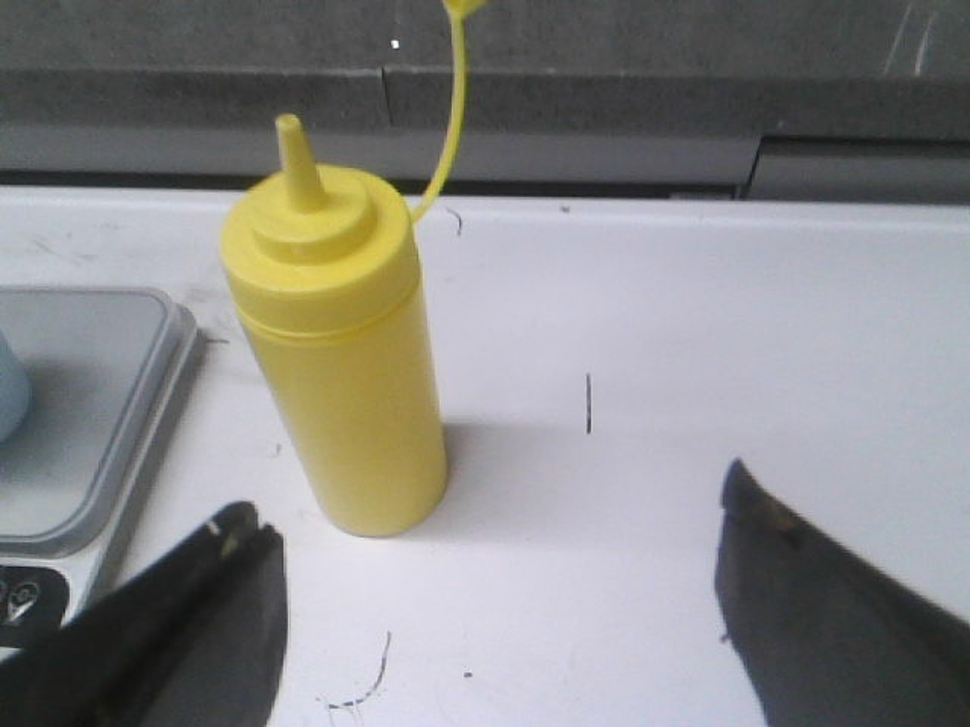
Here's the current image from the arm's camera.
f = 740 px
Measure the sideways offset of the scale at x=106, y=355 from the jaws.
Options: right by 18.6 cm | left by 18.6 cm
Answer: left by 18.6 cm
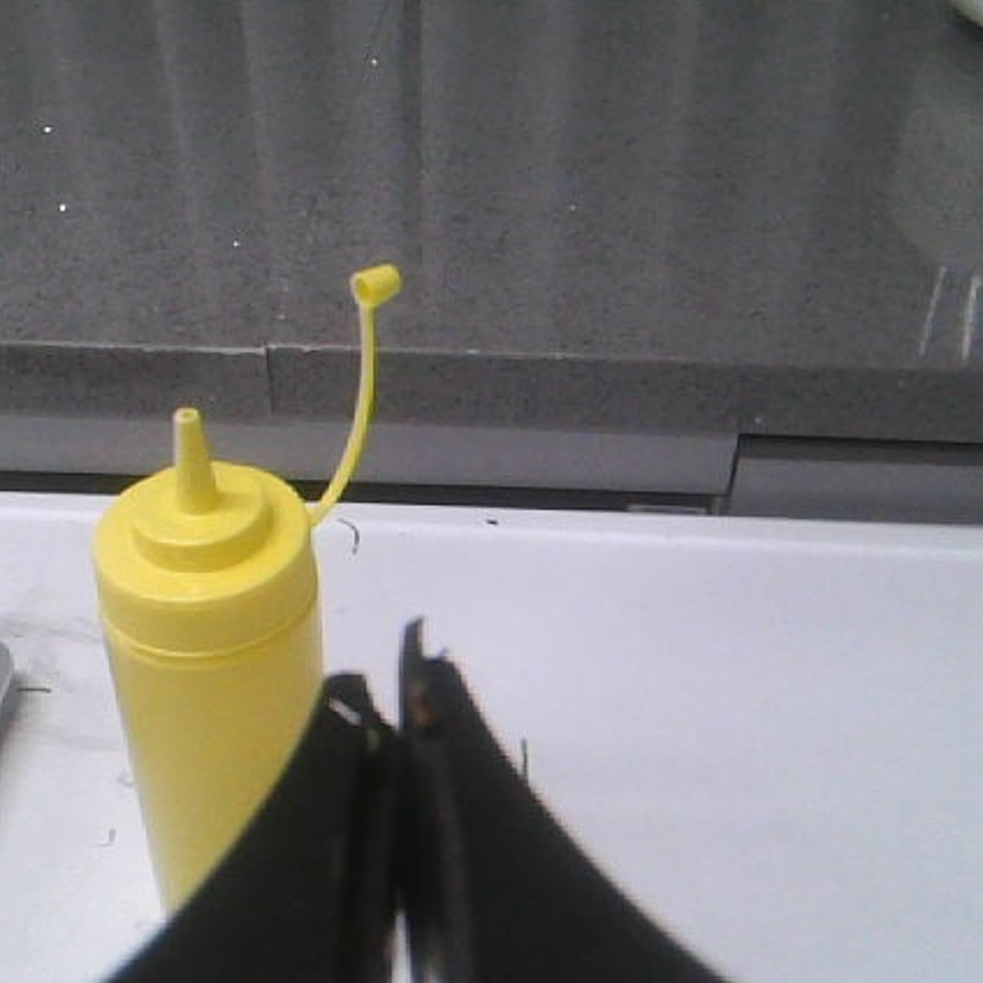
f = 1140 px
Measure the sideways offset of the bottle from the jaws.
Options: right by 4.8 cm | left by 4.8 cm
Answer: left by 4.8 cm
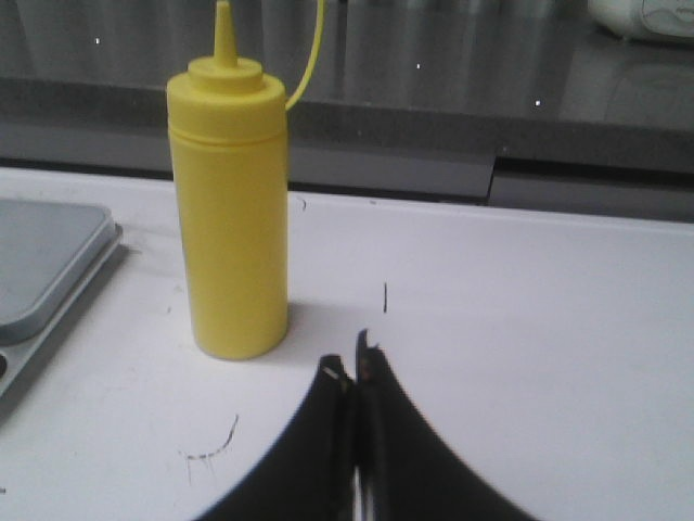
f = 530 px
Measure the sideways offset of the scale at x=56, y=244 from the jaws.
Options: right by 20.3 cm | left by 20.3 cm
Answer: left by 20.3 cm
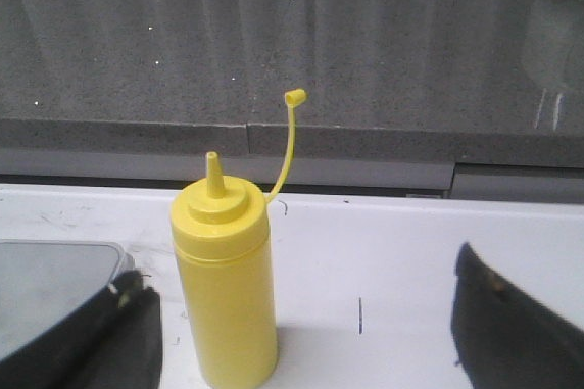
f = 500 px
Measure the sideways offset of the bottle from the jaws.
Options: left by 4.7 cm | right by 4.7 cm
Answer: left by 4.7 cm
